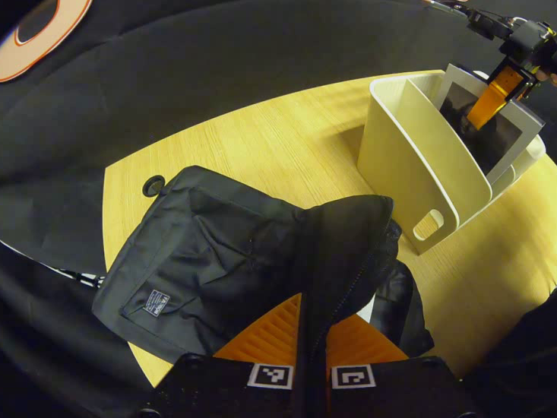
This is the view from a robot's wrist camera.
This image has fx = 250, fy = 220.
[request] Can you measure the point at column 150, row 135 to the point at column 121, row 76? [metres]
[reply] 0.205 m
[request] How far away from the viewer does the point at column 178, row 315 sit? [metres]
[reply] 0.282 m
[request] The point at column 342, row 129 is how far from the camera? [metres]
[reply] 0.494 m
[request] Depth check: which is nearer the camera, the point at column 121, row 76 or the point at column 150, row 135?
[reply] the point at column 121, row 76
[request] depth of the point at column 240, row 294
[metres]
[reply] 0.305 m
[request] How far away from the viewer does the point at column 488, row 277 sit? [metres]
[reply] 0.312 m
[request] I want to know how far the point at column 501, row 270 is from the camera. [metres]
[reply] 0.311 m
